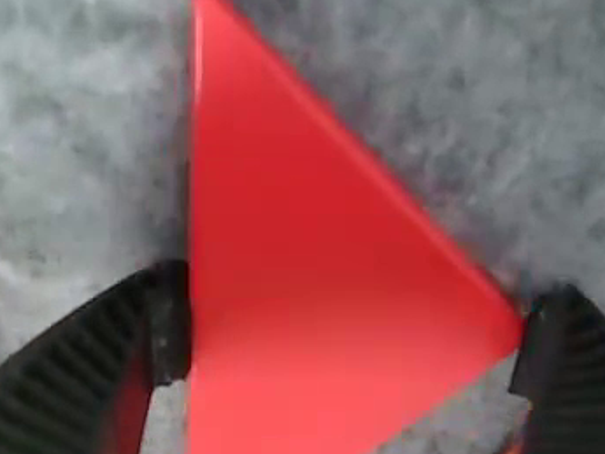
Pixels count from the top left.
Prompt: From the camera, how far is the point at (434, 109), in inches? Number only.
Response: 4.2

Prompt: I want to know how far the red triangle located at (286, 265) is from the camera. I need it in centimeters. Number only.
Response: 11.0

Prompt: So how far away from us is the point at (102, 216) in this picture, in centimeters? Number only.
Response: 11.2

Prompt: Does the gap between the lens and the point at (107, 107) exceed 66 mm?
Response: Yes

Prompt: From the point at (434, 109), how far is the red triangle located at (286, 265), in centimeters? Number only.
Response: 2.9

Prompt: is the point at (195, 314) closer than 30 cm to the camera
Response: Yes

